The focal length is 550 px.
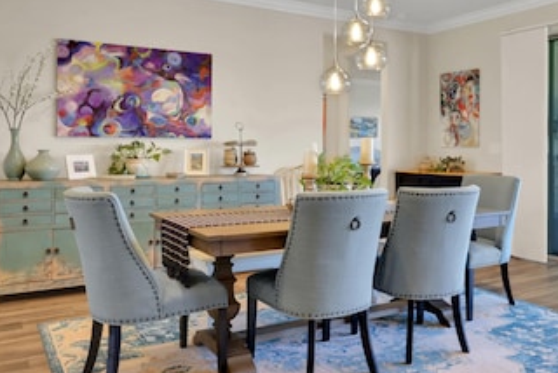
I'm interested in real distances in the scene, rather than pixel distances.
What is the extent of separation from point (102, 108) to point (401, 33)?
12.0ft

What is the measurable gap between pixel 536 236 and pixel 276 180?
267 centimetres

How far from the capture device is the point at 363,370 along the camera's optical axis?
287cm

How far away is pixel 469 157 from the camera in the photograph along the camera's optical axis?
20.2 feet

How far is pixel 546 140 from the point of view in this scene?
5.18 m

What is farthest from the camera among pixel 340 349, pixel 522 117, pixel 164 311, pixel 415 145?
pixel 415 145

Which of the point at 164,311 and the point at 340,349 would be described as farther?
the point at 340,349

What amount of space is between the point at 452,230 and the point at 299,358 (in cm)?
109

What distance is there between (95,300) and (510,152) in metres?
4.46

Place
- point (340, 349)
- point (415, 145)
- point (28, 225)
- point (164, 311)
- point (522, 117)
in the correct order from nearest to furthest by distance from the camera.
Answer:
point (164, 311) < point (340, 349) < point (28, 225) < point (522, 117) < point (415, 145)

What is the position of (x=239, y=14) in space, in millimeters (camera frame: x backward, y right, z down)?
(-5505, -377, -1741)

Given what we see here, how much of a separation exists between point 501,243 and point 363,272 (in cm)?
157

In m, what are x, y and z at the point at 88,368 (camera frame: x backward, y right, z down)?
(-2.92, -0.92, 0.89)

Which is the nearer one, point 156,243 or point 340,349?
point 340,349

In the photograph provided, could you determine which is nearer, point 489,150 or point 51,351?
point 51,351

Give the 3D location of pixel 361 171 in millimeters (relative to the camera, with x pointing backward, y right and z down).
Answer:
(-3140, 489, -90)

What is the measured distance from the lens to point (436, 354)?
3.04 meters

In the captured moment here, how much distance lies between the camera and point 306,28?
5868 mm

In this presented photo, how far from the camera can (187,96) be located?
5.28 meters

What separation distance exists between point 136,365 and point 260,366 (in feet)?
2.15

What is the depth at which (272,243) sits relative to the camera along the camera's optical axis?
279 cm

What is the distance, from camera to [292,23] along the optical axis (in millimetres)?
5786

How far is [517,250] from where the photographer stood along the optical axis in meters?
5.57
